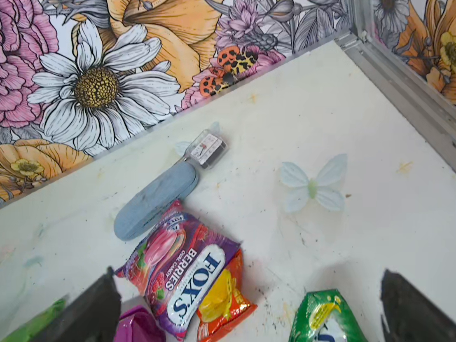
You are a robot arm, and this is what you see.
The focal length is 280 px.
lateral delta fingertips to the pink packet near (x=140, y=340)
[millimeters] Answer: Left: 118 mm.
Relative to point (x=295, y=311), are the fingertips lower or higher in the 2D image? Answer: Higher.
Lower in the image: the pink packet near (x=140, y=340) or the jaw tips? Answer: The pink packet near (x=140, y=340).
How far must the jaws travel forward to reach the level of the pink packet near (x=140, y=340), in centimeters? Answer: 11.6 cm.
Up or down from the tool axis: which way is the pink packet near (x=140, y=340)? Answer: Down.
